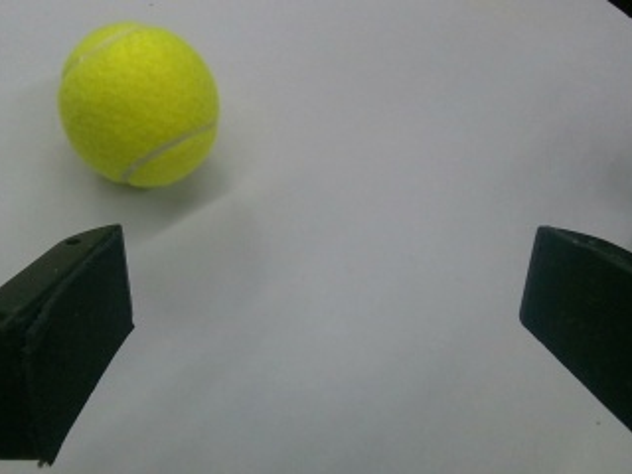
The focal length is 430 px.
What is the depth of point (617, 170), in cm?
29.1
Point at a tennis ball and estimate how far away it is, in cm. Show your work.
Position in the image: (139, 103)
Endpoints: (61, 90), (217, 121)
Size in pixels = √((217 − 61)² + (121 − 90)²) = 159 px
Real size ≈ 5.9 cm
Distance from the camera = focal length × real size / size in pixels = 430 × 5.9 / 159 = 16.0 cm
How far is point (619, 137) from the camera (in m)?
0.307
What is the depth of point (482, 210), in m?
0.249
